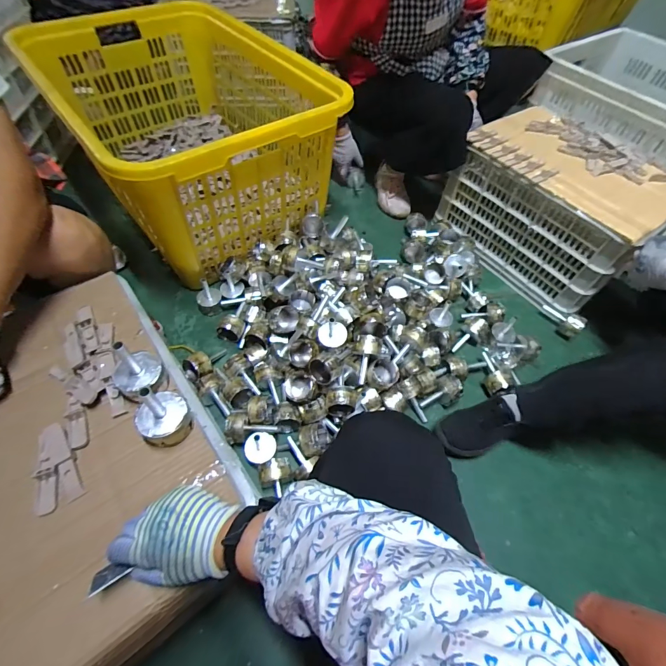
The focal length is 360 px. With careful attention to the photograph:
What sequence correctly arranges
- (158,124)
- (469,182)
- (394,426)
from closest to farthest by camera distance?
(394,426)
(469,182)
(158,124)

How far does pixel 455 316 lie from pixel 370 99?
68.7 cm

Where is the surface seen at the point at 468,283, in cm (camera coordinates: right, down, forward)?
(38.6, -14.2, 102.7)

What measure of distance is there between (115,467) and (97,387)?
12.1 cm

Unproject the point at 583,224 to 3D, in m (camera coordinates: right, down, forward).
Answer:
(0.587, -0.255, 0.845)

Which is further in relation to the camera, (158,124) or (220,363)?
(158,124)

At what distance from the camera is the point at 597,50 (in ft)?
3.936

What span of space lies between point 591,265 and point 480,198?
0.339 metres

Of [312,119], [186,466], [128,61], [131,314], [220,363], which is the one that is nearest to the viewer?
[186,466]

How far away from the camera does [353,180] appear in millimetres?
1270

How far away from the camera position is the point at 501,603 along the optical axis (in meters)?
0.192

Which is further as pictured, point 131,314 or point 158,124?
point 158,124

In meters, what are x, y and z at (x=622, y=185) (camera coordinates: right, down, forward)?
(0.714, -0.363, 0.891)

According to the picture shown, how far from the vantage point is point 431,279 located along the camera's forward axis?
3.326 ft

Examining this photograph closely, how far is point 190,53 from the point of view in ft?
3.919

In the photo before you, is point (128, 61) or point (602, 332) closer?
point (602, 332)

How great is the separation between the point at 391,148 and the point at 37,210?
3.200 ft

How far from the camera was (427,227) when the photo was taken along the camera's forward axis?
1.134 meters

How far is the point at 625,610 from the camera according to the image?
1.913ft

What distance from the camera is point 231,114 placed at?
131.5 cm

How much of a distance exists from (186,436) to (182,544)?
0.146m

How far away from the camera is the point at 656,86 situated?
1.200m

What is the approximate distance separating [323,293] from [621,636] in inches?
30.86
